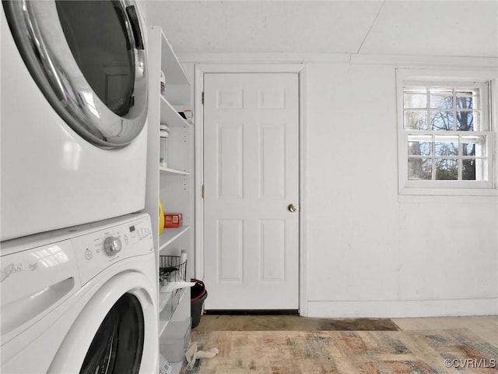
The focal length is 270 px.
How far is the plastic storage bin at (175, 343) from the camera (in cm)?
157.1
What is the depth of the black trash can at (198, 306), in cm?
202.9
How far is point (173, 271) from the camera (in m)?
1.764
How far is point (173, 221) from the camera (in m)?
1.768
